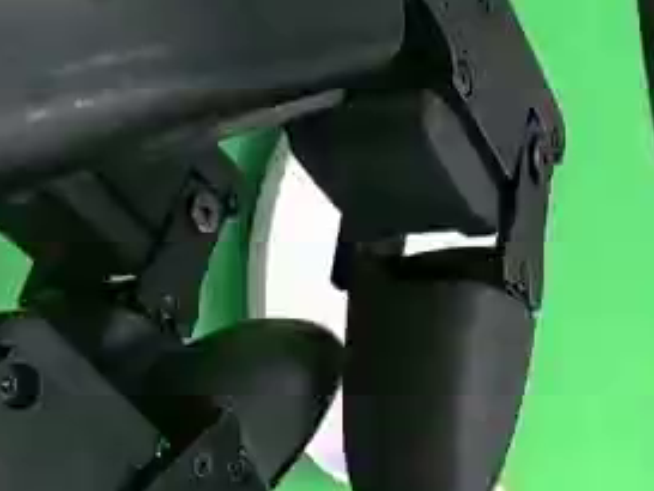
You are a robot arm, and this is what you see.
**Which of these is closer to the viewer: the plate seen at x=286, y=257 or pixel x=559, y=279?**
plate seen at x=286, y=257

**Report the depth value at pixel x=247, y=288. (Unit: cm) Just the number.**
33.5

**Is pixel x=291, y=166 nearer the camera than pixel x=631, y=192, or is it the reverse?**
pixel x=291, y=166

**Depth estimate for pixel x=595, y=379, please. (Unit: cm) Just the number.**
63.3

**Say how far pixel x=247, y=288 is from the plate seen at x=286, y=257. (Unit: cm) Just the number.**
1.8

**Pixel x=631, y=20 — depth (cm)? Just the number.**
61.1

